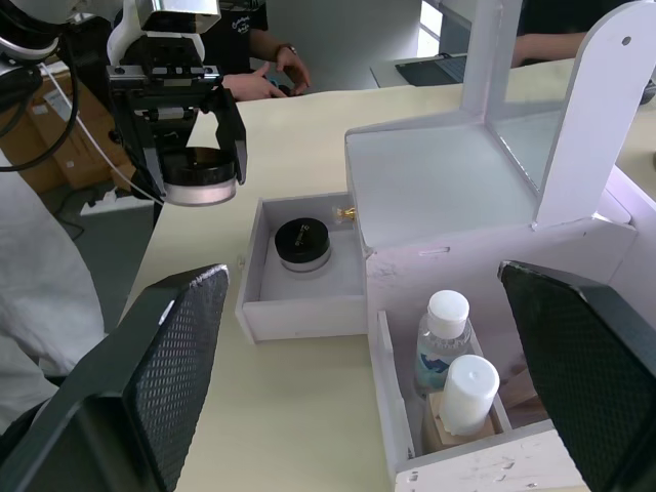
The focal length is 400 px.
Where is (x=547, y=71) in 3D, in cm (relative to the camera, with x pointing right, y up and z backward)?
(15.1, 11.7, -27.3)

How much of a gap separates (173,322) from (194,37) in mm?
279

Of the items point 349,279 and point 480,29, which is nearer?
point 480,29

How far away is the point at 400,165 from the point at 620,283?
17.6 centimetres

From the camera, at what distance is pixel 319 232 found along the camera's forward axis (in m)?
0.387

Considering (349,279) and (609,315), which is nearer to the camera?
(609,315)

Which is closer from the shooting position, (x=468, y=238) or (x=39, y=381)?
(x=468, y=238)

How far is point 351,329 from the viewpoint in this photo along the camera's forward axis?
33.6cm

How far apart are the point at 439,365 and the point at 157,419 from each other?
214 millimetres

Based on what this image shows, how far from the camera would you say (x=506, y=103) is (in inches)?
13.67

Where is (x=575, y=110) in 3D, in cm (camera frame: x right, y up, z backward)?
(12.2, 6.5, -19.6)

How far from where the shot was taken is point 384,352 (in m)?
0.278

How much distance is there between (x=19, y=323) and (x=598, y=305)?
110.9 cm

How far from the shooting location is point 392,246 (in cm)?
25.8

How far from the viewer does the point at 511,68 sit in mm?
321

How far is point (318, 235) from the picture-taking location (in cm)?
38.5

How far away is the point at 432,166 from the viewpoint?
32.1 cm

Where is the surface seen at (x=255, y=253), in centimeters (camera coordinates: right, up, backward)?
(-6.6, -1.0, -37.0)

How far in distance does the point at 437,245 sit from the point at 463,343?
62 millimetres

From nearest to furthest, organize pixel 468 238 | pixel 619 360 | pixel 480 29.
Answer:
pixel 619 360, pixel 468 238, pixel 480 29

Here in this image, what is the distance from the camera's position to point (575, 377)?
0.073 m

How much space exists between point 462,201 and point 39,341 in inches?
40.99

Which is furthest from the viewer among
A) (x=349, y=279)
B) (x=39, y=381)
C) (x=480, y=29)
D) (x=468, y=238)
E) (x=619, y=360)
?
(x=39, y=381)
